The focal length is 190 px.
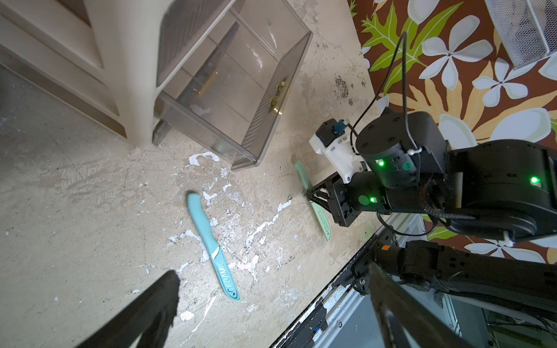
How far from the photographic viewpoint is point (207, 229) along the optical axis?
0.28 m

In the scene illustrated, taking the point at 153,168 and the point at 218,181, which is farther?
the point at 218,181

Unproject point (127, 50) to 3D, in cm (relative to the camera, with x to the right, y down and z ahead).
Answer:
(-6.7, -5.0, 8.7)

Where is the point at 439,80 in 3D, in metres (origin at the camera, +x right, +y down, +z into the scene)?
(0.453, -0.236, 0.539)

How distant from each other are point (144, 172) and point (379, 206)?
1.035ft

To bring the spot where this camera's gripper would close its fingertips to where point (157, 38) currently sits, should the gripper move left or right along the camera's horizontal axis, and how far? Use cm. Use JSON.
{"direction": "left", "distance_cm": 5.4}

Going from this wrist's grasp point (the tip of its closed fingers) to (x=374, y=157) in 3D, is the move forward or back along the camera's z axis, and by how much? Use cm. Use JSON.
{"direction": "forward", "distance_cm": 10.6}

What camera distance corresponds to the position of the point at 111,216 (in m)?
0.23

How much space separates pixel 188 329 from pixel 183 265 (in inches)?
3.09

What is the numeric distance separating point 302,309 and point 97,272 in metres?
0.32

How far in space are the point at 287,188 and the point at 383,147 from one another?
210 millimetres

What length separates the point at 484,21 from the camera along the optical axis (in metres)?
0.45

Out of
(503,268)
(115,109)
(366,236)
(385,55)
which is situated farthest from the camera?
(385,55)

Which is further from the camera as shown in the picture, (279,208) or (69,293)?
(279,208)

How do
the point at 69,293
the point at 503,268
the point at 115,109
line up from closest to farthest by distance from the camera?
the point at 115,109 < the point at 69,293 < the point at 503,268

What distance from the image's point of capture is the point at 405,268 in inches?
15.88

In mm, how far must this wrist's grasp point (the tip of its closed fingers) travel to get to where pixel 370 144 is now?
172

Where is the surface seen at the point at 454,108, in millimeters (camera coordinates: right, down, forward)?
(487, -162, 532)

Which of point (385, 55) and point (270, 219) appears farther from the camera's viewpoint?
point (385, 55)

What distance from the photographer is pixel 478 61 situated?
1.547ft

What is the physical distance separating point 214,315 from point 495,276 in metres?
0.43

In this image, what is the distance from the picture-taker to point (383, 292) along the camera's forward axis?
8.4 cm

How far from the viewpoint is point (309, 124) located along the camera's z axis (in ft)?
1.43

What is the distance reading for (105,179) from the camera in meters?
0.23

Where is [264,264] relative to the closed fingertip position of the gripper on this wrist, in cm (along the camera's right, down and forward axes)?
(-2.1, 10.0, 24.0)

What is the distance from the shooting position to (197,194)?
0.917 feet

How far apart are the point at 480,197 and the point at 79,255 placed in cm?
41.2
